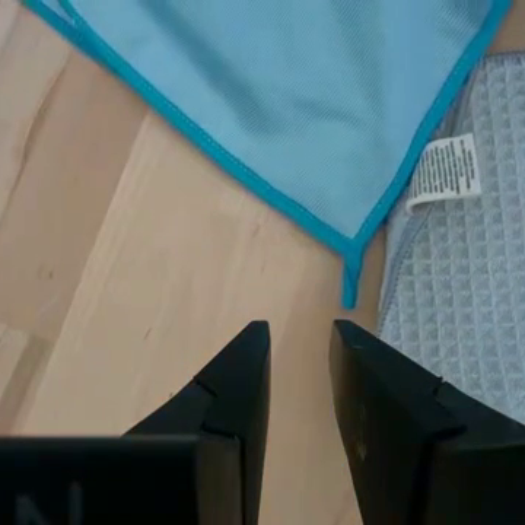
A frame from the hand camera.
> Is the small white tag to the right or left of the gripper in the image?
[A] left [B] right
B
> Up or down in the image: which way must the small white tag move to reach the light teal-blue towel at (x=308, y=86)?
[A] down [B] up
B
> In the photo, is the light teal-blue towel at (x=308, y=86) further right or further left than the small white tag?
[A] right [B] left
B
